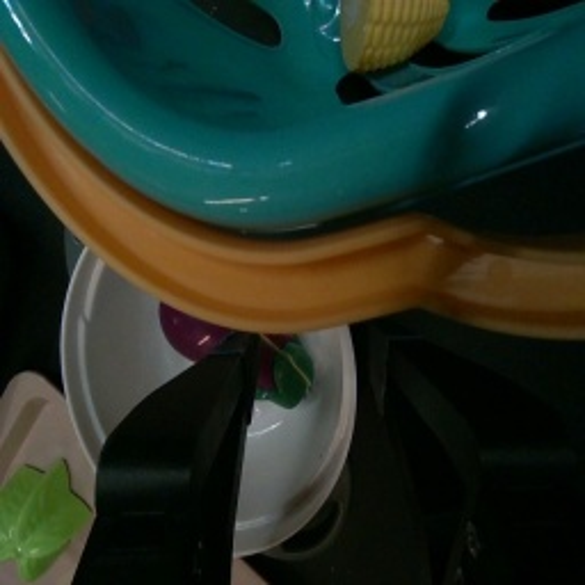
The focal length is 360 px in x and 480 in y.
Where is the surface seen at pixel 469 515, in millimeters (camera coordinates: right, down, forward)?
(38, 35, 75)

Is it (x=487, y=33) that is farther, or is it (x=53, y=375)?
(x=53, y=375)

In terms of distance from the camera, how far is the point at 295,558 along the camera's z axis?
0.656 ft

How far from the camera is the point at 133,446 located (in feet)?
0.237

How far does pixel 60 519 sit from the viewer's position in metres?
0.209

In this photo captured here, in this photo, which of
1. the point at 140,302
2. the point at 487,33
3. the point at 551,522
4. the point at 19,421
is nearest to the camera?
the point at 551,522

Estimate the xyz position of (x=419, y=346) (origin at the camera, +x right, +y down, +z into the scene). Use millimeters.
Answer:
(39, 12, 111)

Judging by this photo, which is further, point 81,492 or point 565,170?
point 81,492

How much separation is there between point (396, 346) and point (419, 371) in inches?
0.67

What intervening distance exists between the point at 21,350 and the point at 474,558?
0.773 ft

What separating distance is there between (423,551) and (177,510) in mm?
70

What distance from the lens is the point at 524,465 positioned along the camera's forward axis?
0.230ft

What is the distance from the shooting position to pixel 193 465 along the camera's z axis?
71mm

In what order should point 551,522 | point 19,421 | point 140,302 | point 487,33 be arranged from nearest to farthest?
point 551,522
point 487,33
point 140,302
point 19,421

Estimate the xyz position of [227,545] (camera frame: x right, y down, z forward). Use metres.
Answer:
(-0.018, 0.053, 0.100)

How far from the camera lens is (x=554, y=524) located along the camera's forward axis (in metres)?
0.067

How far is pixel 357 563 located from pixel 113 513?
16.3 cm

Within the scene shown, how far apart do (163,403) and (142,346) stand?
0.109 metres

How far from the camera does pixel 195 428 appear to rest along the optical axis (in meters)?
0.077

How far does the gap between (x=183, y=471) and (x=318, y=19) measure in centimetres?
13.8

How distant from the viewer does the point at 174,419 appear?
0.080 metres

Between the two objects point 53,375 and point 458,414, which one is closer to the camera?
point 458,414

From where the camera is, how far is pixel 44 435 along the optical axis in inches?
8.34
